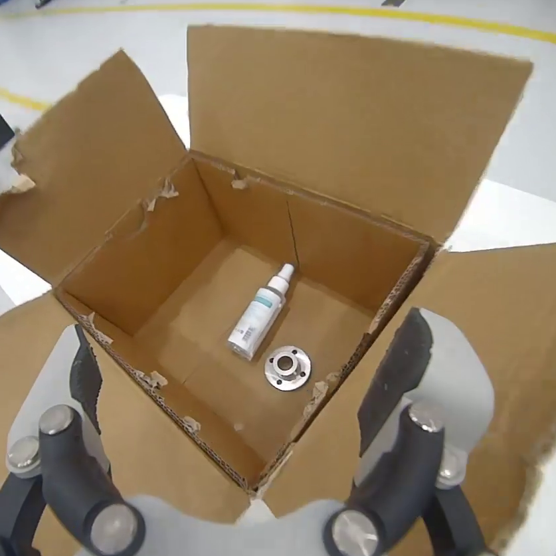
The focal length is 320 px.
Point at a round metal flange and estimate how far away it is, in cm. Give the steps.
Pixel: (289, 369)
Opposite edges: (264, 369), (311, 369)
Span in the image = 311 - 264 = 47 px
True span ≈ 5.8 cm
Depth = focal length · true span / span in the image = 320 · 5.8 / 47 = 39.5 cm
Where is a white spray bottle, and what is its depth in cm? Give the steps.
Pixel: (262, 311)
Opposite edges: (237, 353), (290, 264)
Span in the image = √((290 - 237)² + (353 - 264)²) = 104 px
True span ≈ 13.9 cm
Depth = focal length · true span / span in the image = 320 · 13.9 / 104 = 42.8 cm
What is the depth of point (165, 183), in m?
0.383
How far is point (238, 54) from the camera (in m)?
0.283
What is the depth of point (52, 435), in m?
0.077
